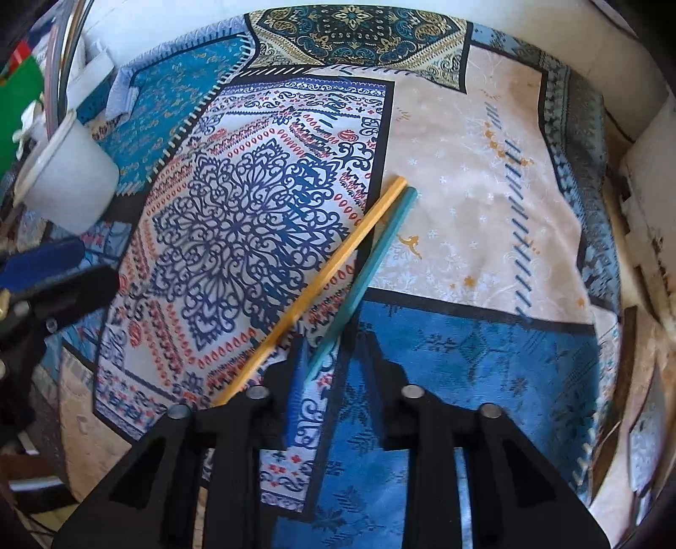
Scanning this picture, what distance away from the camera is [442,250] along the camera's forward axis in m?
0.138

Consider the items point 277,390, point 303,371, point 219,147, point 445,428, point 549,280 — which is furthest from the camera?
point 219,147

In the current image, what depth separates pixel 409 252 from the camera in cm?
13.8

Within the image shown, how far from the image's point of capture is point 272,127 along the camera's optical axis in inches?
6.70

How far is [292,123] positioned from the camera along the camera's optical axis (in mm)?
171

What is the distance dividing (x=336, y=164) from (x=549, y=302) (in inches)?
6.55

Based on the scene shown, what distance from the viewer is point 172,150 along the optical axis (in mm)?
178

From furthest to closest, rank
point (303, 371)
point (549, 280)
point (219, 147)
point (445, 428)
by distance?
point (219, 147) > point (549, 280) > point (303, 371) > point (445, 428)

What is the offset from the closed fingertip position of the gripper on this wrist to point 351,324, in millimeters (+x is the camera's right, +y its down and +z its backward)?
(9, -14, 0)

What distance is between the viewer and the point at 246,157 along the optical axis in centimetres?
16.6

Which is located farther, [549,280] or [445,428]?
[549,280]

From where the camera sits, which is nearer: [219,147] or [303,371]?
[303,371]

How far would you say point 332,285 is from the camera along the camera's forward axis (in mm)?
136

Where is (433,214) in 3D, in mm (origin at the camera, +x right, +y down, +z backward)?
(62, -39, -144)

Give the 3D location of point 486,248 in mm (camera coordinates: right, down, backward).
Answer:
(95, -18, -137)

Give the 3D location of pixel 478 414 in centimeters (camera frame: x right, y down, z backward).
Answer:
(4.7, 4.3, -6.4)

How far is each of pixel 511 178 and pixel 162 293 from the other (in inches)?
10.00

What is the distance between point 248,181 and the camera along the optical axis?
0.523 feet

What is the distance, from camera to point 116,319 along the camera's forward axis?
0.447 ft

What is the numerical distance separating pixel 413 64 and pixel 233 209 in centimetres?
24.3

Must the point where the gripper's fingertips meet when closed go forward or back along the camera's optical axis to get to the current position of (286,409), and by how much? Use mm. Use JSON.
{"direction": "back", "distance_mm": 56}

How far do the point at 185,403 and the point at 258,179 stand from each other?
0.146 m

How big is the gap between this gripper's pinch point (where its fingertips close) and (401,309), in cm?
4.1

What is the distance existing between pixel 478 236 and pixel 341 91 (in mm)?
165

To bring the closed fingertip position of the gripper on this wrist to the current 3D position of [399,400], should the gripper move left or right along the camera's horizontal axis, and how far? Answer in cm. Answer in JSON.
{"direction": "right", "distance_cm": 2.1}

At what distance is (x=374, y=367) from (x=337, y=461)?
0.064 meters

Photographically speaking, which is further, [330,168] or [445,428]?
[330,168]
